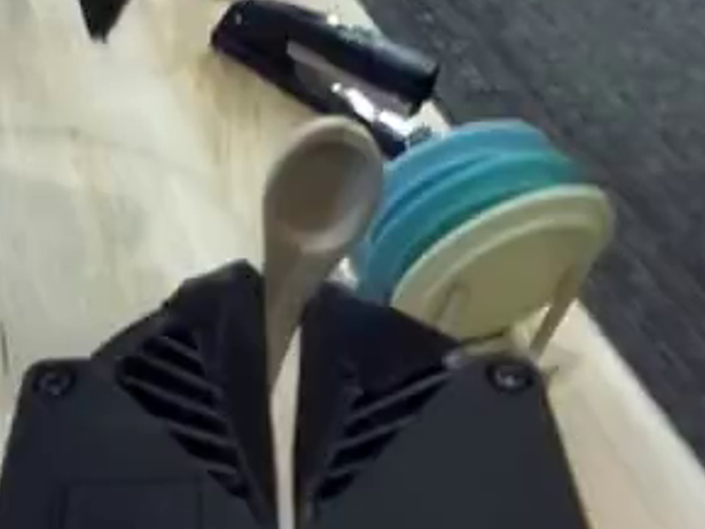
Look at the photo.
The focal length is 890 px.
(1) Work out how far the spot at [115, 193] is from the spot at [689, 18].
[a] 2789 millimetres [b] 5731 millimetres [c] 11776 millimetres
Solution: [a]
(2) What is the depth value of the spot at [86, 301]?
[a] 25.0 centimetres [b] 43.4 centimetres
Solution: [b]
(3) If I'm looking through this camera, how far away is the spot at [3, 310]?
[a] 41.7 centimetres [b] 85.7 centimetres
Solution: [a]
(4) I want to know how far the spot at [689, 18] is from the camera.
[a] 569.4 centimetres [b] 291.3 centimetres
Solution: [b]
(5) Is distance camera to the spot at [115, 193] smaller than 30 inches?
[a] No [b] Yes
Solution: [b]
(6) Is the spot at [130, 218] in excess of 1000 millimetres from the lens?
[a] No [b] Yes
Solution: [a]
